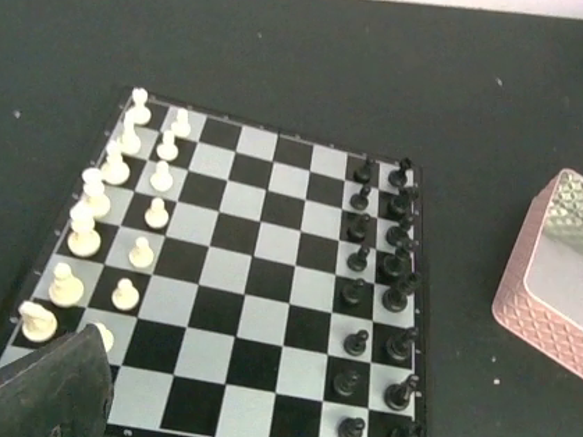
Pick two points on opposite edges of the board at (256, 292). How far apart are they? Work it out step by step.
Actual size ≈ 27.6 cm
Opposite edges: (37, 259), (427, 318)
Apparent size = √((427 − 37)² + (318 − 259)²) = 394 px
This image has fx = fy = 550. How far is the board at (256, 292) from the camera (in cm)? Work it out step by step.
Distance from the camera = focal length × actual size ÷ apparent size = 550 × 27.6 ÷ 394 = 38.5 cm
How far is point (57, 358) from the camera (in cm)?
8.0
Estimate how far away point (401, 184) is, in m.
0.491
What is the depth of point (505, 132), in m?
0.618
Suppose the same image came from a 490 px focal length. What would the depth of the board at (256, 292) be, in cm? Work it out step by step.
Distance from the camera = focal length × actual size ÷ apparent size = 490 × 27.6 ÷ 394 = 34.3 cm
